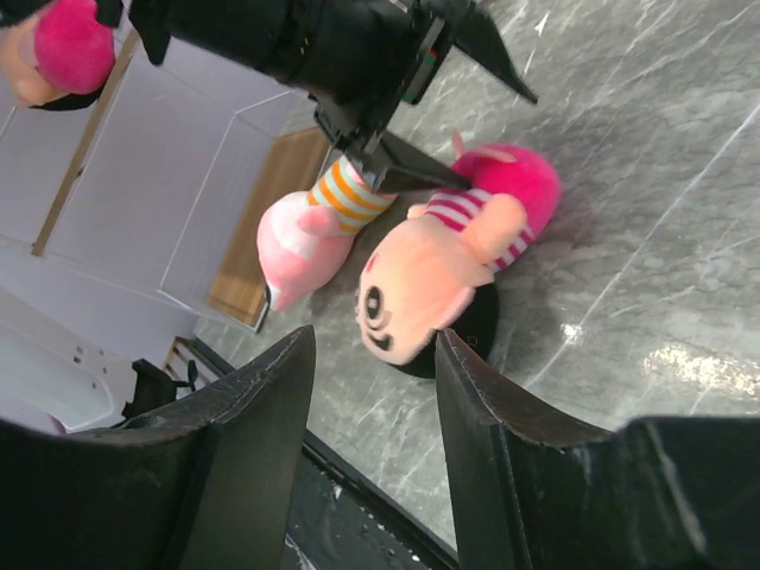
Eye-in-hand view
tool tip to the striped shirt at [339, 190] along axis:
0.256 meters
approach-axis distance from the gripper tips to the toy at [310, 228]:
0.225 meters
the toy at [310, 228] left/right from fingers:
0.067 meters to the left
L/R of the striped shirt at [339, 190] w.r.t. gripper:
Left
